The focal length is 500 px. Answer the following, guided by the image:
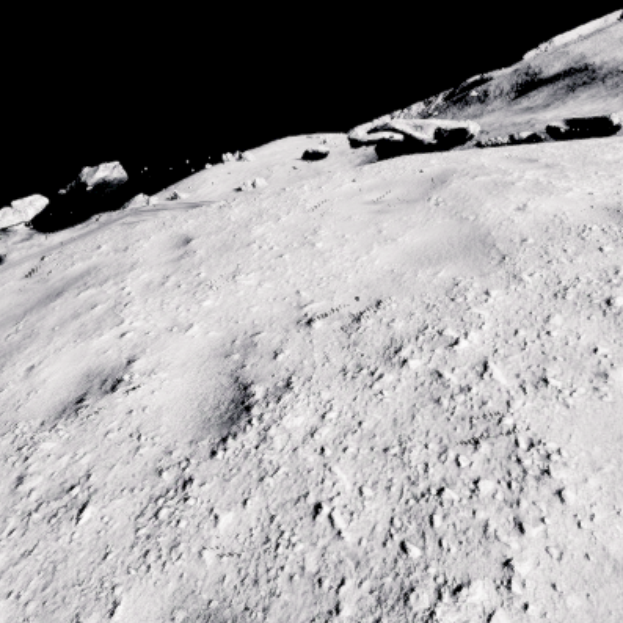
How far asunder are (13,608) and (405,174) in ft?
17.2

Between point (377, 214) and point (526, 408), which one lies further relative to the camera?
point (377, 214)

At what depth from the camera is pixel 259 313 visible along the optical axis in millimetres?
3919

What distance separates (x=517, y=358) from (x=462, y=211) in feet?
7.14

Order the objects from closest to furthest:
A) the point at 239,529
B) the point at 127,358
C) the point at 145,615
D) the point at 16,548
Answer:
the point at 145,615, the point at 239,529, the point at 16,548, the point at 127,358

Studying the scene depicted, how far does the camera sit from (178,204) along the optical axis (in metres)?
9.83

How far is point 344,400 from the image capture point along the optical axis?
286cm

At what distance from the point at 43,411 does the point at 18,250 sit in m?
6.93

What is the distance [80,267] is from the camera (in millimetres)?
5456

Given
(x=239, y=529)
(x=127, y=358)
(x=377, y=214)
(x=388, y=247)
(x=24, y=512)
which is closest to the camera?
(x=239, y=529)

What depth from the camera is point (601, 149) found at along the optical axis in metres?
6.22

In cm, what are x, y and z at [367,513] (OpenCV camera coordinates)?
(23, 82, 223)

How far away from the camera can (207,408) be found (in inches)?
122

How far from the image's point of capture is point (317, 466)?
2521 mm

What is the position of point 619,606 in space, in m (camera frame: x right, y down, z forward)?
(0.94, 0.88, 1.69)

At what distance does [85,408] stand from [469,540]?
2.44 metres

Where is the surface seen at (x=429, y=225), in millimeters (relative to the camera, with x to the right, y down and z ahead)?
(1063, -800, 4491)

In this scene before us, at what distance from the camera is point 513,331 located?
2.91m

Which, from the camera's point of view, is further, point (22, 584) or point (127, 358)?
point (127, 358)

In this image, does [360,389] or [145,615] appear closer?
[145,615]

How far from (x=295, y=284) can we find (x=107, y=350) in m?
1.54

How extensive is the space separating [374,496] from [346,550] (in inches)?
10.0

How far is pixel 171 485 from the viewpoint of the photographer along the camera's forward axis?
268cm
